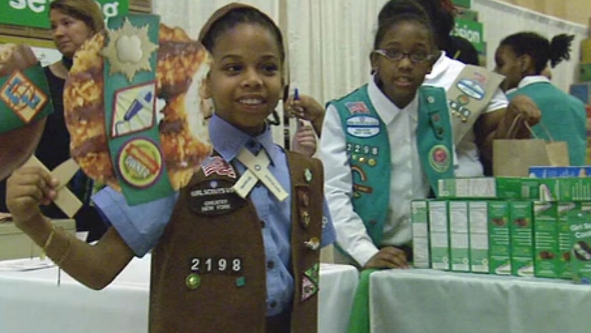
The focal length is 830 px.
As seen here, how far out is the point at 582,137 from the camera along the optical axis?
129 inches

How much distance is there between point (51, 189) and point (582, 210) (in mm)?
1187

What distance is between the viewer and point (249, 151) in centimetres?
129

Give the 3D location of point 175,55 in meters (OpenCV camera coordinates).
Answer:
(-0.17, -0.16, 1.18)

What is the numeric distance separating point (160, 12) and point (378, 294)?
131 inches

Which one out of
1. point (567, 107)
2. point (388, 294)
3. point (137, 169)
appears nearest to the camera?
point (137, 169)

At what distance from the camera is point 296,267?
129 cm

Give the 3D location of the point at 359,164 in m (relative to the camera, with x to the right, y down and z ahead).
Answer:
(0.16, 0.00, 2.11)

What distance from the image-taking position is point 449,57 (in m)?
3.17

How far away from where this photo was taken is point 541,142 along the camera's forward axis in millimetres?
2133

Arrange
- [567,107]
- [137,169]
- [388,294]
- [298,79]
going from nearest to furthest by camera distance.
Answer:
[137,169]
[388,294]
[567,107]
[298,79]

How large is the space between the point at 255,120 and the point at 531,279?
3.07 ft

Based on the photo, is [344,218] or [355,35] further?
[355,35]

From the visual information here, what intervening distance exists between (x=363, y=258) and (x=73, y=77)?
1103 mm

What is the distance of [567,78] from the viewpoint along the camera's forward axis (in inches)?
367

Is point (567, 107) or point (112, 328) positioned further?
point (567, 107)

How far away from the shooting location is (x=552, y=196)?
1862mm

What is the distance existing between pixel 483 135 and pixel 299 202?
1208 mm

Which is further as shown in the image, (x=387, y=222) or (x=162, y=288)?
(x=387, y=222)

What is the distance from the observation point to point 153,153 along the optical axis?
1.15 m

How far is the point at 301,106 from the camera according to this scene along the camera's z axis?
2.34 meters

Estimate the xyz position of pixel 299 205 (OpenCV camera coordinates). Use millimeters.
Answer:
(7, 62, 1326)

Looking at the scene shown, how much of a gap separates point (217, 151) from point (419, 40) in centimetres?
91
